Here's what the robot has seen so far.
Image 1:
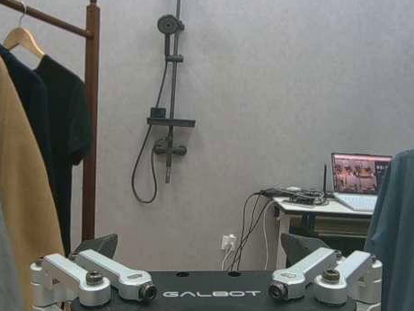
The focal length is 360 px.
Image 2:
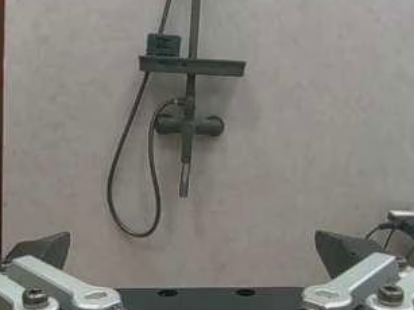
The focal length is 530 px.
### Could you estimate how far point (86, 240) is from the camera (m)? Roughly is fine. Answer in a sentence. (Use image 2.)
Measured from the camera, point (86, 240) is 1.6 m away.

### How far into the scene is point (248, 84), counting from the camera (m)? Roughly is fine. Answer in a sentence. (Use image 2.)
Point (248, 84) has a depth from the camera of 1.5 m.

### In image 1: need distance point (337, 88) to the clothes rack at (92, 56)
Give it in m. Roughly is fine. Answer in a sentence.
The estimated distance from the clothes rack at (92, 56) to point (337, 88) is 1.5 m.

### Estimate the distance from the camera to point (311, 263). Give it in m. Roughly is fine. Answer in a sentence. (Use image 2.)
The distance between the lens and point (311, 263) is 1.6 m.

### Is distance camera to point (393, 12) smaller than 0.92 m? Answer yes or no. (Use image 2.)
no

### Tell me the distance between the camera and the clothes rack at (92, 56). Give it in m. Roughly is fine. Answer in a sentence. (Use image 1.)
The clothes rack at (92, 56) appears at a camera distance of 1.2 m.

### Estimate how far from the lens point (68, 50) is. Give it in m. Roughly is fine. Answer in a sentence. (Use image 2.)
From the look of it, point (68, 50) is 1.5 m from the camera.

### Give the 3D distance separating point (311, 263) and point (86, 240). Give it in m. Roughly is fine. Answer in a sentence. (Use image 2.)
The distance from point (311, 263) to point (86, 240) is 0.7 m.

